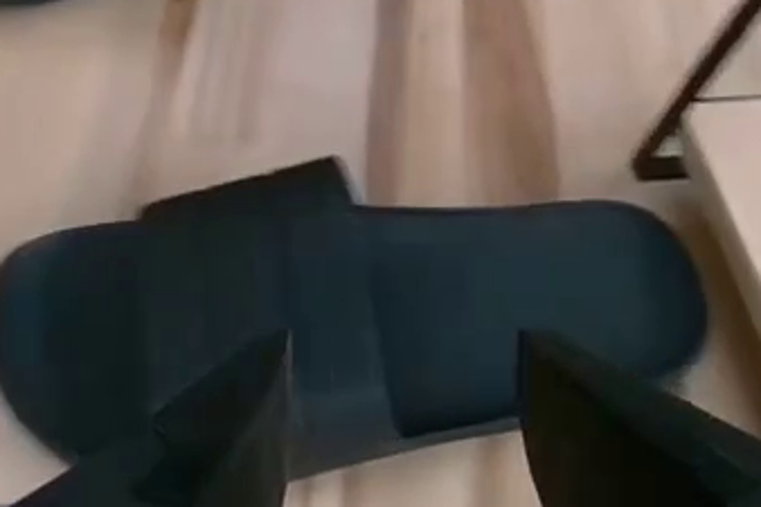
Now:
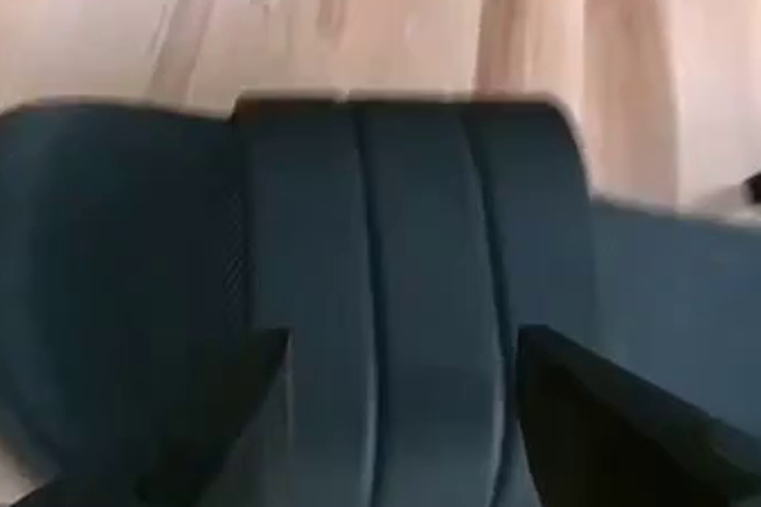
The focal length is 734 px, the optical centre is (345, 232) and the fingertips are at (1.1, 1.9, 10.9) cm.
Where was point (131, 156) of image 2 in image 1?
[92, 255]
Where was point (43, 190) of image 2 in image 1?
[42, 287]
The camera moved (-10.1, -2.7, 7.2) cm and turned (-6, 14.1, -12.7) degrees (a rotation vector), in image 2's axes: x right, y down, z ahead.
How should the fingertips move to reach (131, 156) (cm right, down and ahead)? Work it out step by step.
Same point in image 1: (92, 255)
Lens distortion: small
With the camera's turn undone = (92, 255) rotated by (6, -14.1, 12.7) degrees = (-125, 90)
Parallax in x = -125 − 131 = -256 px
Pixels from centre = -125 − 345 = -470 px
Depth = (focal length × move right − pixels from centre × move ahead) / parallax = (734 × (-10.1) − (-470) × 7.2) / (-256) = (-7413.4 − (-3384)) / (-256) = -4029.4 / (-256) = 15.7 cm
Right of the camera = (x − centre x) × depth / focal length = (131 − 345) × 15.7 / 734 = -4.6 cm
Down from the camera = (y − centre y) × depth / focal length = (156 − 232) × 15.7 / 734 = -1.6 cm
From the fingertips = (right, down, depth) − fingertips = (-4.6, -1.6, 15.7) − (1.1, 1.9, 10.9) = (-5.7, -3.5, 4.8) cm
Is that point where the fingertips would close? no
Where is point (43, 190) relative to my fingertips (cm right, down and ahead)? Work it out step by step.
Same point in image 1: (42, 287)
Lens distortion: small
With the camera's turn undone = (42, 287) rotated by (6, -14.1, 12.7) degrees = (-195, 112)
Parallax in x = -195 − 43 = -238 px
Pixels from centre = -195 − 345 = -540 px
Depth = (focal length × move right − pixels from centre × move ahead) / parallax = (734 × (-10.1) − (-540) × 7.2) / (-238) = (-7413.4 − (-3888)) / (-238) = -3525.4 / (-238) = 14.8 cm
Right of the camera = (x − centre x) × depth / focal length = (43 − 345) × 14.8 / 734 = -6.1 cm
Down from the camera = (y − centre y) × depth / focal length = (190 − 232) × 14.8 / 734 = -0.8 cm
From the fingertips = (right, down, depth) − fingertips = (-6.1, -0.8, 14.8) − (1.1, 1.9, 10.9) = (-7.2, -2.7, 3.9) cm
Is that point where the fingertips would close? no
